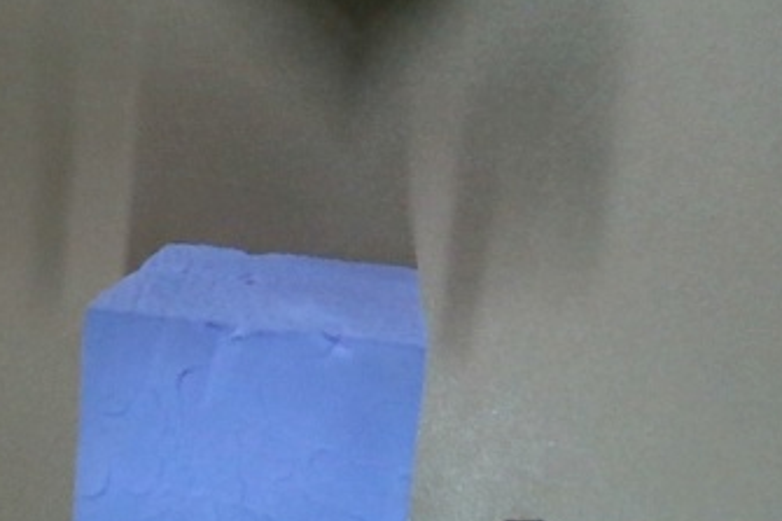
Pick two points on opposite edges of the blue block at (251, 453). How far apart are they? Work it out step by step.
Actual size ~ 5.6 cm
Edges: (81, 437), (411, 469)
Size in the image = sqrt((411 - 81)**2 + (469 - 437)**2) = 332 px
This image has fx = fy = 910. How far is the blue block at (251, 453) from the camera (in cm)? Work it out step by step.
Distance from the camera = focal length * actual size / size in the image = 910 * 5.6 / 332 = 15.3 cm
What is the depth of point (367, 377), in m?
0.149
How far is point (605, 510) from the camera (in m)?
0.208
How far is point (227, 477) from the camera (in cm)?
15.4
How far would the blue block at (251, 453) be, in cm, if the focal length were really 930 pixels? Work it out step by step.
Distance from the camera = focal length * actual size / size in the image = 930 * 5.6 / 332 = 15.7 cm
